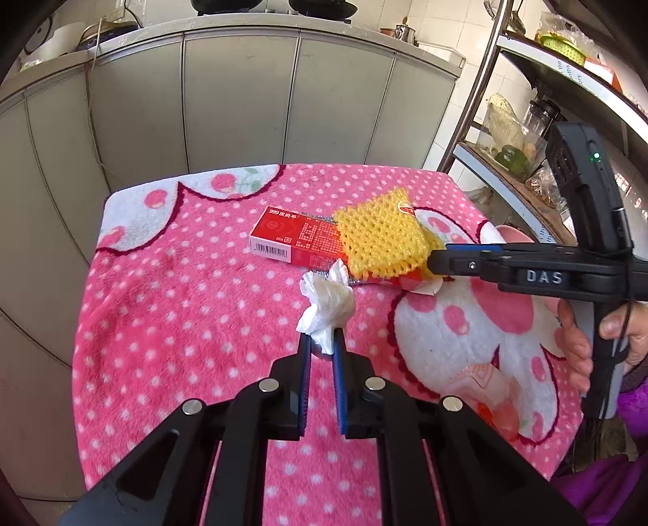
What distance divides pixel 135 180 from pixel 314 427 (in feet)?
3.531

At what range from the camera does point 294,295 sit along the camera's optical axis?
194mm

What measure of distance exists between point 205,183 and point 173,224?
0.210 feet

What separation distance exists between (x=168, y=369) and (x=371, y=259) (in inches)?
6.05

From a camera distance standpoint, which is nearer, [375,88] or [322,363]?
[322,363]

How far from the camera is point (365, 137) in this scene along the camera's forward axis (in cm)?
98.6

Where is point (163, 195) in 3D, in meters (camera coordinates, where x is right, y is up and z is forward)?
(-0.176, 0.089, 0.227)

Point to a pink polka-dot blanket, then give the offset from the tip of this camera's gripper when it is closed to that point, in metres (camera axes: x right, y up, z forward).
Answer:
(182, 324), offset (-0.101, -0.001, 0.028)

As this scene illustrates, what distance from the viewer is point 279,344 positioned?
0.166 metres

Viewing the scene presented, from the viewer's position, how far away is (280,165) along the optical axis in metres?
0.286

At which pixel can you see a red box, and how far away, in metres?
(296, 240), 0.187 metres

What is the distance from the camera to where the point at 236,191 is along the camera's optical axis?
252mm

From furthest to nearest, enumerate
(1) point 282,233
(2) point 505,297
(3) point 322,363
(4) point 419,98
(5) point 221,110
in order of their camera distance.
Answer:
(4) point 419,98
(5) point 221,110
(2) point 505,297
(1) point 282,233
(3) point 322,363

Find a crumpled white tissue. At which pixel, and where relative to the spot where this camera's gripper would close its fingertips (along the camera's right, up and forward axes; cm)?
(326,302), offset (0.2, 2.2, -1.5)

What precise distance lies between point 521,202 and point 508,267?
518 millimetres

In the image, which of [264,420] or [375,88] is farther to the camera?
[375,88]

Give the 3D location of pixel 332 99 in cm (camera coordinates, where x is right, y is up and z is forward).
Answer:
(4.0, 68.4, 79.7)

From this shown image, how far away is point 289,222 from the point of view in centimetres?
19.8

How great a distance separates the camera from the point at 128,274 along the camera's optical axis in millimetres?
168

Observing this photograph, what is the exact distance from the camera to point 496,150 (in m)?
0.486
